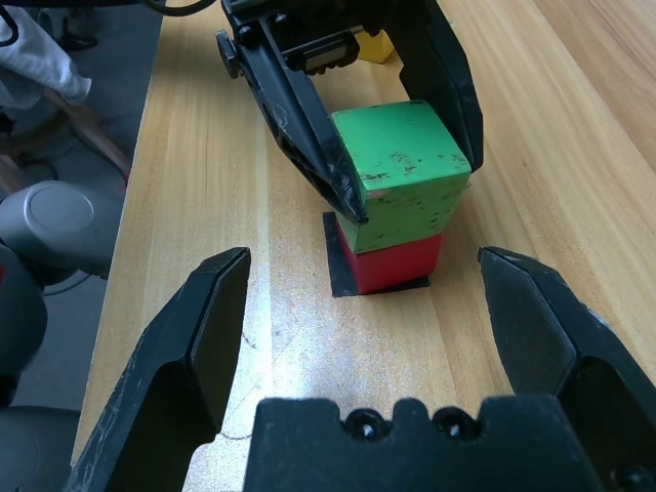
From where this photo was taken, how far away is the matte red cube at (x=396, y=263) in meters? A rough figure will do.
0.19
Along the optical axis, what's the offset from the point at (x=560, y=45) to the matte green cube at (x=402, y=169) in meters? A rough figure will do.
-0.16
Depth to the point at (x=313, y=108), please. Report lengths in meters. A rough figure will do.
0.13
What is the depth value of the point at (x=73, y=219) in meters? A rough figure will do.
0.43
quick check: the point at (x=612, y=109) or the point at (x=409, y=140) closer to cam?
point at (x=409, y=140)
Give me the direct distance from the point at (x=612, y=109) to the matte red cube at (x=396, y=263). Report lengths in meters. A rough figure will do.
0.19
